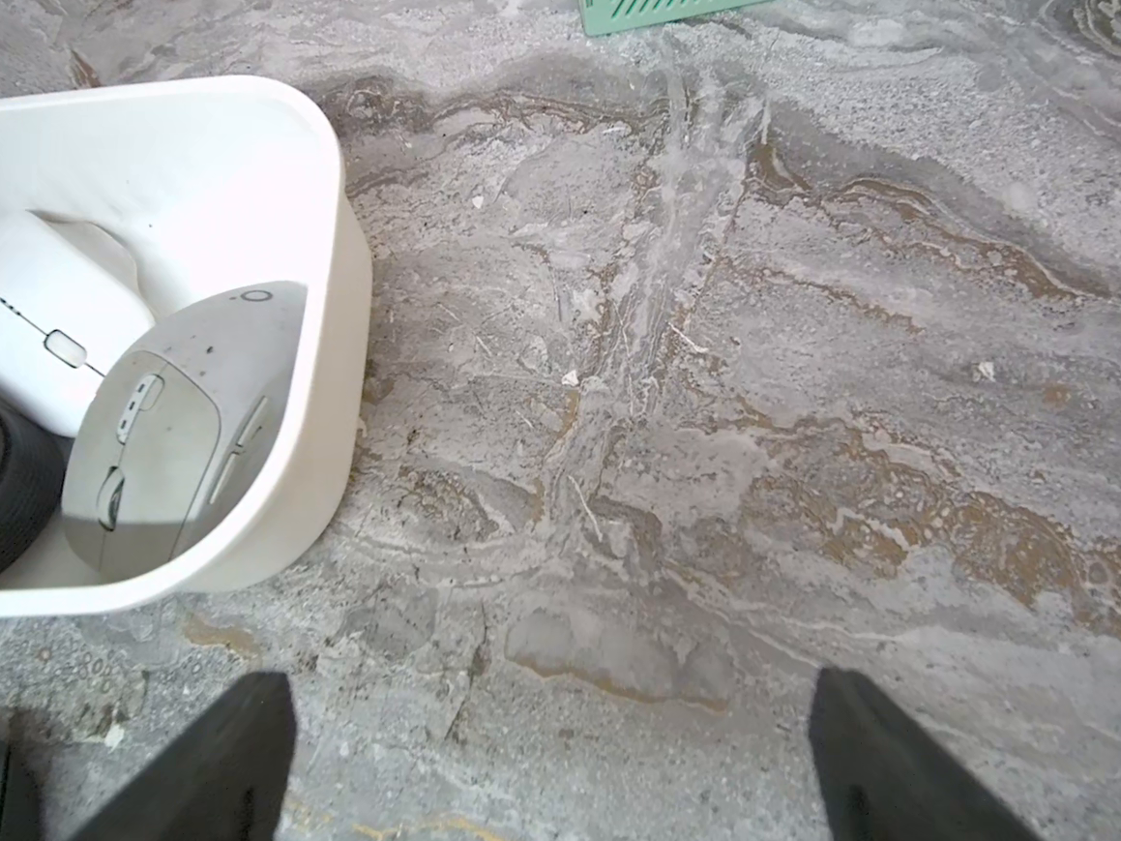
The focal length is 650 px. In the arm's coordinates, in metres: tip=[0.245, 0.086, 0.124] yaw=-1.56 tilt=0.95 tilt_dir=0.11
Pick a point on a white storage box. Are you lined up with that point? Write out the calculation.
White storage box: pixel (203, 166)
Spot straight below the gripper: (613, 701)
Offset right in the picture ≈ -0.162 m
Offset up in the picture ≈ 0.182 m
Picture right, in the arm's axes = (cos(yaw), sin(yaw)) = (cos(-1.56), sin(-1.56)) = (0.011, -1.000)
Picture up, in the arm's axes = (-sin(yaw), cos(yaw)) = (1.000, 0.011)
Move = offset right × picture right + offset up × picture up = -0.162 × (0.011, -1.000) + 0.182 × (1.000, 0.011) = (0.180, 0.164) m
Target = tip + move = (0.245, 0.086) + (0.180, 0.164) = (0.425, 0.250) m
Distance to move = √(0.180² + 0.164²) = 0.244 m
Lined up (within 0.02 m)? 0.244 ≥ 0.02, so no
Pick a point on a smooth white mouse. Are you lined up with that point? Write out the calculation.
Smooth white mouse: pixel (36, 315)
Spot straight below the gripper: (613, 701)
Offset right in the picture ≈ -0.213 m
Offset up in the picture ≈ 0.118 m
Picture right, in the arm's axes = (cos(yaw), sin(yaw)) = (cos(-1.56), sin(-1.56)) = (0.011, -1.000)
Picture up, in the arm's axes = (-sin(yaw), cos(yaw)) = (1.000, 0.011)
Move = offset right × picture right + offset up × picture up = -0.213 × (0.011, -1.000) + 0.118 × (1.000, 0.011) = (0.116, 0.214) m
Target = tip + move = (0.245, 0.086) + (0.116, 0.214) = (0.361, 0.300) m
Distance to move = √(0.116² + 0.214²) = 0.243 m
Lined up (within 0.02 m)? 0.243 ≥ 0.02, so no
